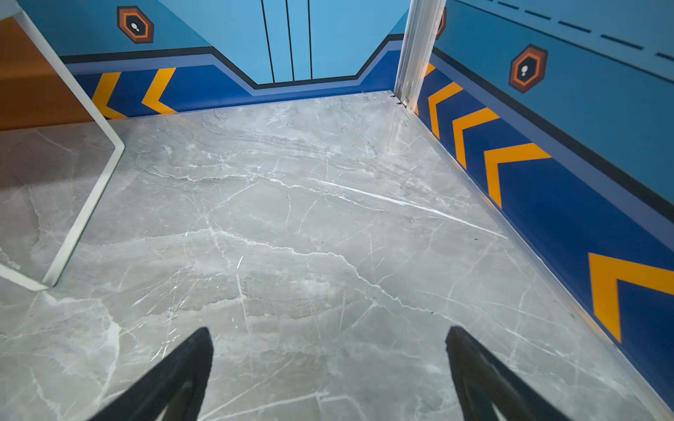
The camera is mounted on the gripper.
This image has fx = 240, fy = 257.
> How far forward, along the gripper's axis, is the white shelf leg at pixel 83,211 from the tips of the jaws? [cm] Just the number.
17.3
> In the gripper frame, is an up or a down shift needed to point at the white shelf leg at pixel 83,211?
down
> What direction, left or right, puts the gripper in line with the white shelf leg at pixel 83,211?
left
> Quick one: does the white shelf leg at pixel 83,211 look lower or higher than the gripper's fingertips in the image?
higher
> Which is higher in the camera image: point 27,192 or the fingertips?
point 27,192
